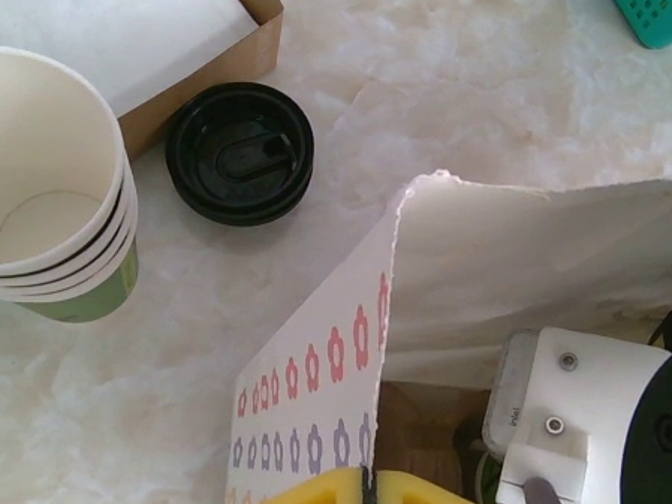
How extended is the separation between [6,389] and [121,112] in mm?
174

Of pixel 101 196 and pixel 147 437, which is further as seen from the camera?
pixel 147 437

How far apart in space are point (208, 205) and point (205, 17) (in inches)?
5.18

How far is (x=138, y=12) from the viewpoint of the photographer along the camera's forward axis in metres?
0.39

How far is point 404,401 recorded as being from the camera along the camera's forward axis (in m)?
0.32

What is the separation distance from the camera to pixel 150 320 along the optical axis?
0.36 meters

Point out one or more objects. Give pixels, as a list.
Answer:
- paper bag [541, 253]

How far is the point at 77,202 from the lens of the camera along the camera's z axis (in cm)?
32.0

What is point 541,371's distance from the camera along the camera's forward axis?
173 millimetres

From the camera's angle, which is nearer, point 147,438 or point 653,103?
point 147,438

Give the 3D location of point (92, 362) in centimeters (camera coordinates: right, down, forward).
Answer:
(-14.2, 6.5, 34.7)

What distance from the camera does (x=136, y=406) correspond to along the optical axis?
0.34 meters

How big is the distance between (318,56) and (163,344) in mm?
235

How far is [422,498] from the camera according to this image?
79 mm

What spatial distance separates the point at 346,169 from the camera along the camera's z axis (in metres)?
0.42

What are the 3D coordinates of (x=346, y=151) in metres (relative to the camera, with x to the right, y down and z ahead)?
(0.008, -0.070, 0.422)

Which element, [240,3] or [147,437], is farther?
[240,3]

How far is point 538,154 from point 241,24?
237 mm
